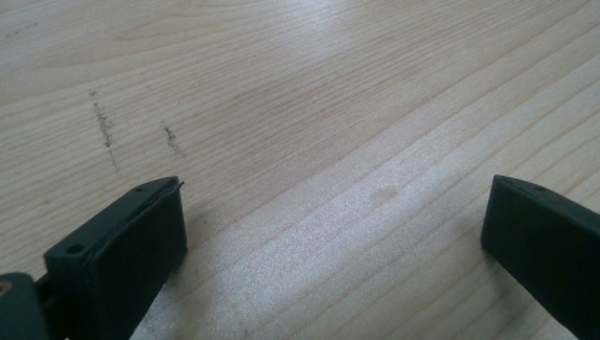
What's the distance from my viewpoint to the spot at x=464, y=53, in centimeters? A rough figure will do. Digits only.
13

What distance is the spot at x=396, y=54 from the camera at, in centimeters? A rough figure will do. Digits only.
13

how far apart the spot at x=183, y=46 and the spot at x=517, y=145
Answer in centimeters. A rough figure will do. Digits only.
14

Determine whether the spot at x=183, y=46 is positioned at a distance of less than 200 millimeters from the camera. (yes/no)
yes

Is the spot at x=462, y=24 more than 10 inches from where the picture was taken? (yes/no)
no

